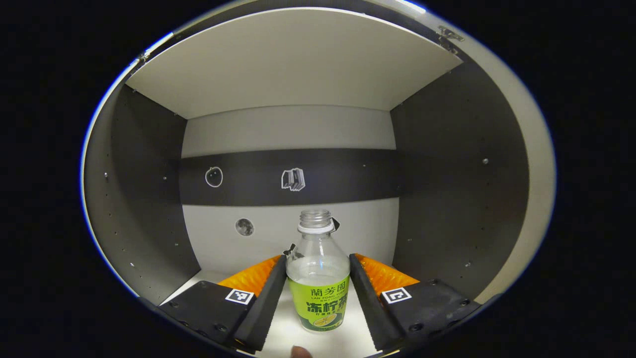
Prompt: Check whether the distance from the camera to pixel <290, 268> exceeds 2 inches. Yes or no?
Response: Yes

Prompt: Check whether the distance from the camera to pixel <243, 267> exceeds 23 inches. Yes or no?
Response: No

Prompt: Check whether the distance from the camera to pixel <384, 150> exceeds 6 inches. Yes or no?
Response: Yes

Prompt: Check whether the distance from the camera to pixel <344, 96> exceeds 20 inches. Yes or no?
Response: No

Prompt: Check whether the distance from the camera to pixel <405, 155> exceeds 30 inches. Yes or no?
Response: No

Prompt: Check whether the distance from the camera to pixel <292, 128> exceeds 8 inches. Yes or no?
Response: Yes

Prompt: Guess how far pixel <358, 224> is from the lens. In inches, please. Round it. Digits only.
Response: 12

